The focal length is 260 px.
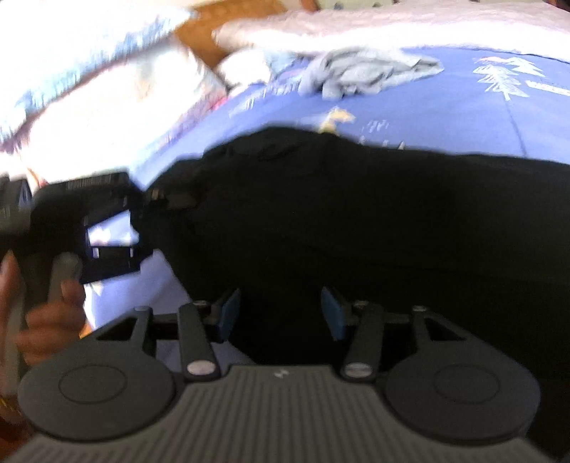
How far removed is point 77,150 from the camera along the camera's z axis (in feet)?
1.46

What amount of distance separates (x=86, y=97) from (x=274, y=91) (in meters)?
0.51

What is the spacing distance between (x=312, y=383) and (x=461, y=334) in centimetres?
5.1

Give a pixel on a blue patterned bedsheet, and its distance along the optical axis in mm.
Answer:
(463,107), 333 mm

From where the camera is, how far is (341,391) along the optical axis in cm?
4.8

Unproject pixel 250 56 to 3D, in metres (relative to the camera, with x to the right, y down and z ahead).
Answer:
(-0.112, -0.603, 0.787)

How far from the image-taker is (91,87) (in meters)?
0.42

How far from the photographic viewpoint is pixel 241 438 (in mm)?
36

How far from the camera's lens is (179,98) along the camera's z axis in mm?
595

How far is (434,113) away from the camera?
35.0cm

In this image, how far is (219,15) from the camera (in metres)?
0.97

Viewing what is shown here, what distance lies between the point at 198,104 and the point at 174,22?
25.7cm

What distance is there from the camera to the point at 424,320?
78mm

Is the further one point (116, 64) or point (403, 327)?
point (116, 64)

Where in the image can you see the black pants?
[356, 221]

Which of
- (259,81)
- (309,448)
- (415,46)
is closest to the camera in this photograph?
(309,448)

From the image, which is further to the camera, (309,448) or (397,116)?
(397,116)

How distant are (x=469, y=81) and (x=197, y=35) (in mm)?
1068

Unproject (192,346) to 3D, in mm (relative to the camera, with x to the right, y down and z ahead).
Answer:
(-25, 32, 65)
